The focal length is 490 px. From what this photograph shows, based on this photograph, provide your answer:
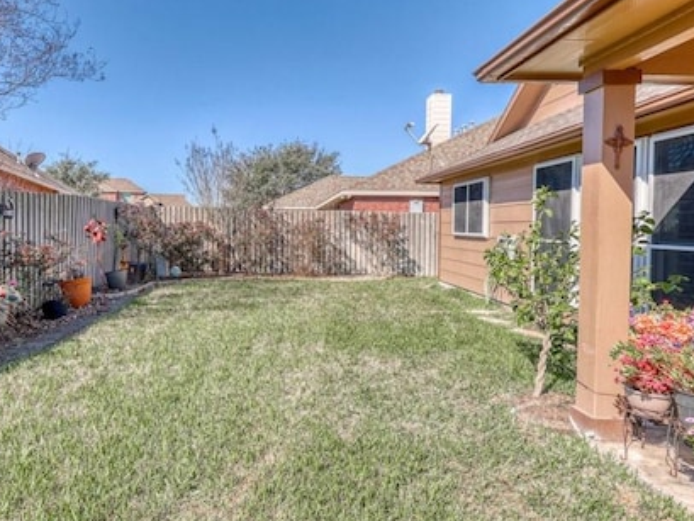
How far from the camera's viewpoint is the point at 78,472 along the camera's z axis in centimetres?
236

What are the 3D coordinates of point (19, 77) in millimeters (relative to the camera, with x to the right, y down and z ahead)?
(-4548, -2548, 6177)

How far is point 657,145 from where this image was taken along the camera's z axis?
15.6ft

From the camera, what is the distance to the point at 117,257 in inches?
405

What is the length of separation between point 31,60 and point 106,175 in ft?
95.1

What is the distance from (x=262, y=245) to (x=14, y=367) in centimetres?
879

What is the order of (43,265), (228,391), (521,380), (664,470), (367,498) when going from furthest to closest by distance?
1. (43,265)
2. (521,380)
3. (228,391)
4. (664,470)
5. (367,498)

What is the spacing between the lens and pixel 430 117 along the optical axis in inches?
614

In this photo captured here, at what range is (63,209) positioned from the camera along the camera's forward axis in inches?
308

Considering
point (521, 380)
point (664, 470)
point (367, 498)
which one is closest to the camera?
point (367, 498)

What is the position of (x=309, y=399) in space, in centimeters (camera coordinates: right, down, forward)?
(-29, 100, 360)

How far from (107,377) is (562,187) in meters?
5.38

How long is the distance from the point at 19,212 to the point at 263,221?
6785mm

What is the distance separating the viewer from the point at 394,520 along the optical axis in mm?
2216

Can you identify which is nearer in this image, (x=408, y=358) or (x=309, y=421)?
(x=309, y=421)

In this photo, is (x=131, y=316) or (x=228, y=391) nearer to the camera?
(x=228, y=391)

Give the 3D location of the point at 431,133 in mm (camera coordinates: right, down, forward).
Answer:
(2422, -3819, 15162)

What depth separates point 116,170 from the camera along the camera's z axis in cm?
2993

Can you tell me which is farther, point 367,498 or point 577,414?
point 577,414

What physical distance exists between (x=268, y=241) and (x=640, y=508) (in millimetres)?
10803

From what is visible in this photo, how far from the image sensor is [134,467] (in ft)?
8.06

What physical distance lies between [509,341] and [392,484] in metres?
3.42

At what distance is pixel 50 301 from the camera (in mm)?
6322
